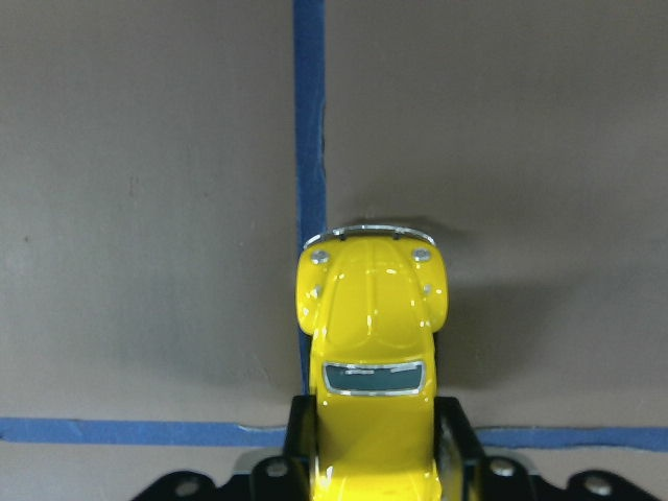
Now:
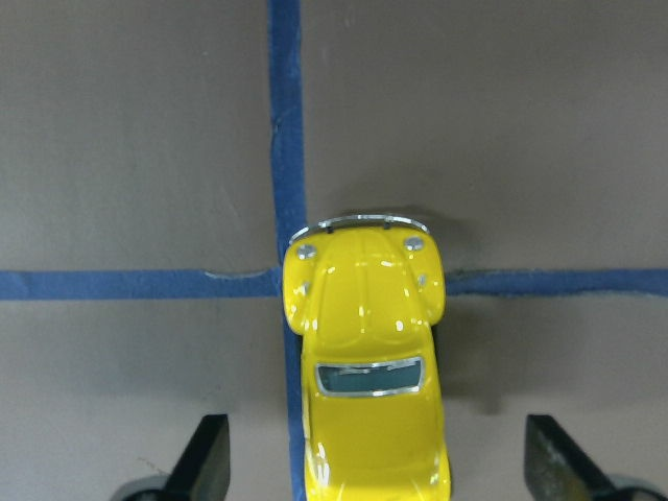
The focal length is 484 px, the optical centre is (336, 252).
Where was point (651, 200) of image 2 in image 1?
[642, 368]
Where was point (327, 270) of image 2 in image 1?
moved
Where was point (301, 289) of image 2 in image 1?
moved
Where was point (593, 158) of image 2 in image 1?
[588, 332]
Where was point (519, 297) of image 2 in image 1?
[522, 450]
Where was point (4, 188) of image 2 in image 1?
[63, 350]
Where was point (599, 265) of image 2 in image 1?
[595, 423]
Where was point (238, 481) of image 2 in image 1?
out of view
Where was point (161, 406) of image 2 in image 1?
out of view
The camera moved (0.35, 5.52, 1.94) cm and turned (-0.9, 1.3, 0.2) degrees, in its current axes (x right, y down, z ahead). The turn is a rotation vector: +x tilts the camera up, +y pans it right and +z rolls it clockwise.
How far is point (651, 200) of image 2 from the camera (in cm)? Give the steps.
In image 1: (642, 368)
Lens distortion: small
Without the rotation = (642, 368) rotated by (0.9, -1.3, -0.2) degrees = (626, 357)
Shift in y = 357 − 200 = 157 px
Pixels from centre = 357 − 252 = 105 px
Depth = (focal length × move down − pixels from centre × move ahead) / shift = (484 × 5.52 − 105 × 1.94) / 157 = (2671.68 − 203.7) / 157 = 2467.98 / 157 = 15.7 cm
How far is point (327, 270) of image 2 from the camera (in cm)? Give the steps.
In image 1: it moved, so can't triangulate
Estimated depth ≈ 13.6 cm
